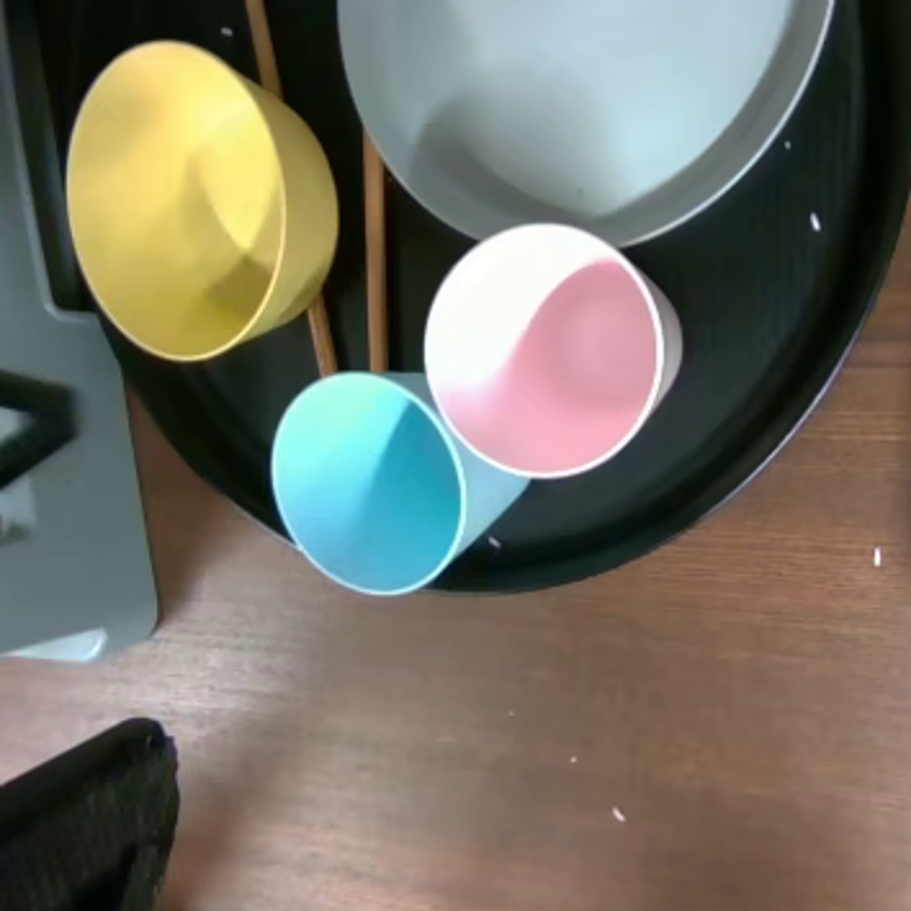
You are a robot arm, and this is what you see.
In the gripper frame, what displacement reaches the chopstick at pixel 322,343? Left: 111 mm, then down: 35 mm, then forward: 285 mm
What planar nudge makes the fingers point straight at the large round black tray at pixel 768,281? Right: 72 mm, then up: 3 mm
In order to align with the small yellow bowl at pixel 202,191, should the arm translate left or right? Left
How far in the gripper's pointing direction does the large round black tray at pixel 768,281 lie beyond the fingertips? 238 mm
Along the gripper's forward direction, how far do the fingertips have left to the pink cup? 213 mm
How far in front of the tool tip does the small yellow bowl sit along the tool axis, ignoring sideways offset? 319 mm
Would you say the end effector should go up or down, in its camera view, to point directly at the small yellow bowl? Up
